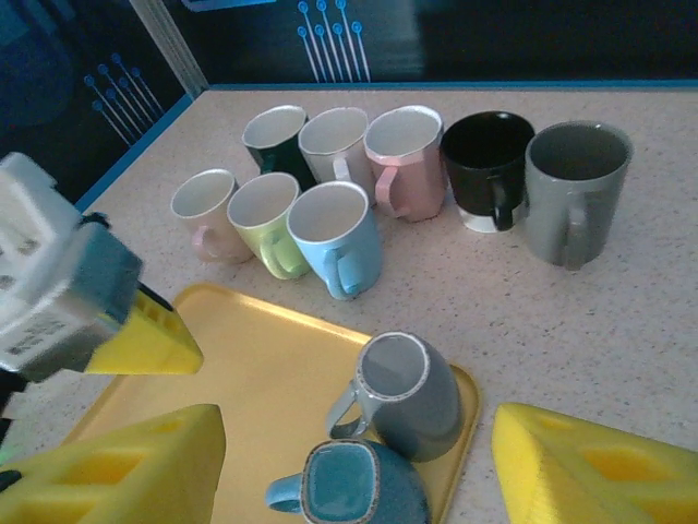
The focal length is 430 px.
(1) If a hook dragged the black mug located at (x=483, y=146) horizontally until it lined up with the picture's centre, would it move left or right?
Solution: left
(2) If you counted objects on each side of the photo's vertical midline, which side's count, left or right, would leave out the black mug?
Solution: left
